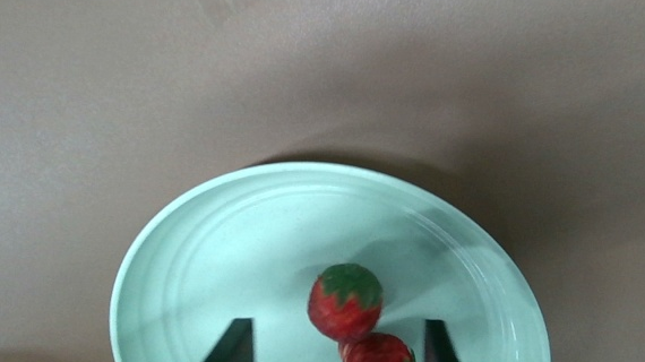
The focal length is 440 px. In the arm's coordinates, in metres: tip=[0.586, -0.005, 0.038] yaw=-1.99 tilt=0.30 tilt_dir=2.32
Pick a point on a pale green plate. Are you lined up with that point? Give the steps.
Pale green plate: pixel (204, 236)
Spot straight below the gripper: (345, 311)
Error right in the picture ≈ -0.069 m
Error up in the picture ≈ 0.020 m
Picture right, in the arm's axes = (cos(yaw), sin(yaw)) = (cos(-1.99), sin(-1.99)) = (-0.407, -0.913)
Picture up, in the arm's axes = (-sin(yaw), cos(yaw)) = (0.913, -0.407)
Move = error right × picture right + error up × picture up = -0.069 × (-0.407, -0.913) + 0.020 × (0.913, -0.407) = (0.046, 0.055) m
Goal = tip + move = (0.586, -0.005) + (0.046, 0.055) = (0.632, 0.050) m
Length of the move = √(0.046² + 0.055²) = 0.072 m
Lined up (within 0.02 m)? 0.072 ≥ 0.02, so no
